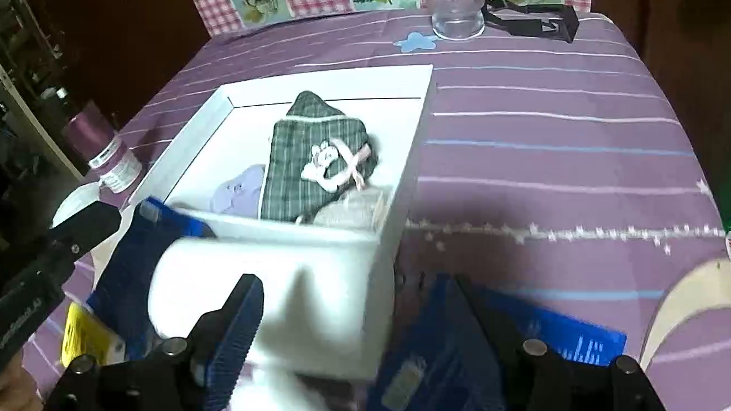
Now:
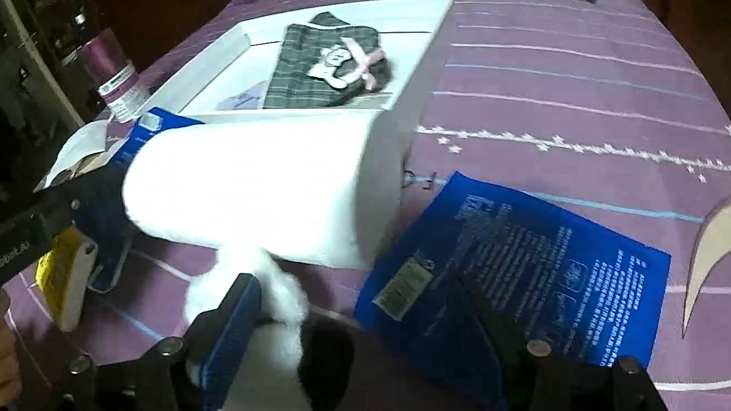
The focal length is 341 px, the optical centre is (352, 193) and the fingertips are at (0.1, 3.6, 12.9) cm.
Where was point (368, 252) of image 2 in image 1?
[373, 366]
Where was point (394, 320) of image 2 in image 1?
out of view
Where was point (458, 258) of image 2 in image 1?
[444, 357]
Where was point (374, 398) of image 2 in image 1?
out of view
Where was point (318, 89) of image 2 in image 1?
[311, 191]
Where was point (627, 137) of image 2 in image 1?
[599, 216]
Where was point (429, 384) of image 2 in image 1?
out of view
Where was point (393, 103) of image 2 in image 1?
[382, 227]
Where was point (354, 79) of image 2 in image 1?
[345, 180]
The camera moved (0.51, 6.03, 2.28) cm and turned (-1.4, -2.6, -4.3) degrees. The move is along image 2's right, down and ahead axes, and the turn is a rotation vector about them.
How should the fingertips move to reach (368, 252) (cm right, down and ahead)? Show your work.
Match in image 1: (373, 366)
Lens distortion: too large to triangulate
Depth by eye ~ 13.7 cm
Right of the camera = (x - centre x) * depth / focal length = (368 - 352) * 13.7 / 341 = 0.6 cm
Down from the camera = (y - centre y) * depth / focal length = (252 - 193) * 13.7 / 341 = 2.4 cm
From the fingertips = (right, down, depth) - fingertips = (0.6, 2.4, 13.7) - (0.1, 3.6, 12.9) = (0.5, -1.2, 0.8) cm
Between the fingers? maybe
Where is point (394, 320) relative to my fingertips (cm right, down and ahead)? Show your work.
Match in image 1: out of view, so can't triangulate
Depth by eye ~ 13.0 cm
Right of the camera ~ 1.7 cm
Down from the camera ~ 5.1 cm
From the fingertips = (right, down, depth) - fingertips = (1.7, 5.1, 13.0) - (0.1, 3.6, 12.9) = (1.6, 1.5, 0.1) cm
Between the fingers? maybe
